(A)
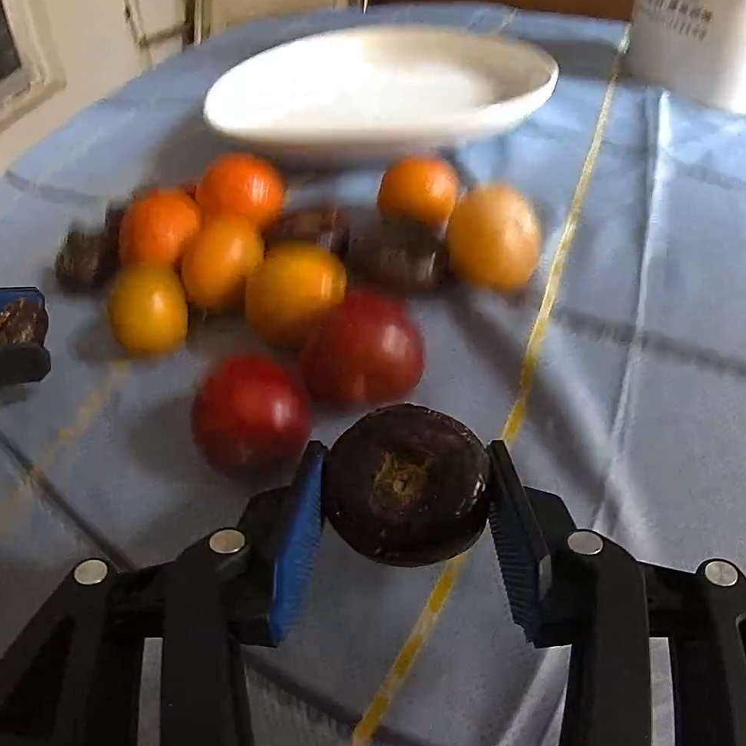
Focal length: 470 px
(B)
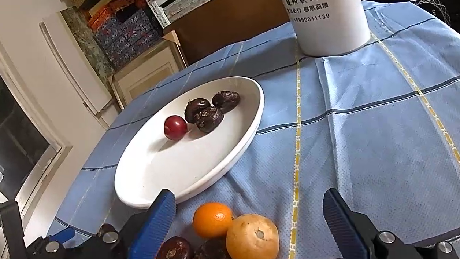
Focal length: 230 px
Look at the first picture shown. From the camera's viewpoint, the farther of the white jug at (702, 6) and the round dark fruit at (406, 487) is the white jug.
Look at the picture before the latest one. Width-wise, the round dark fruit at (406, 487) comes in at 4cm.
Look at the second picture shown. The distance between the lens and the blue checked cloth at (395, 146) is 18cm.
